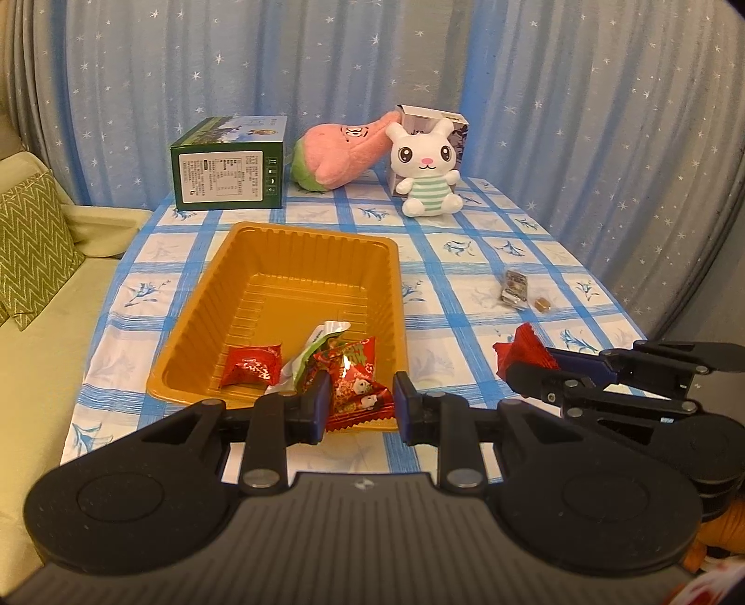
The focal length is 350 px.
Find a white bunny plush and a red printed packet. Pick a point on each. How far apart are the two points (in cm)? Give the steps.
White bunny plush: pixel (423, 158), depth ~ 58.4 cm
Red printed packet: pixel (247, 364), depth ~ 31.0 cm
Offset across the image ~ 37.8 cm
Depth offset = 58.4 - 31.0 = 27.4 cm
Distance = sqrt(offset across the image**2 + depth offset**2) = sqrt(37.8**2 + 27.4**2) = 46.7 cm
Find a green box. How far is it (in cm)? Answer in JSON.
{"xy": [226, 162], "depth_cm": 53.4}
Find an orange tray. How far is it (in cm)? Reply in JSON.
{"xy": [273, 282], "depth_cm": 45.1}
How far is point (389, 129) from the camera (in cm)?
61.6
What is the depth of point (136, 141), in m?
0.887
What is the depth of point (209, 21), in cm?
62.7
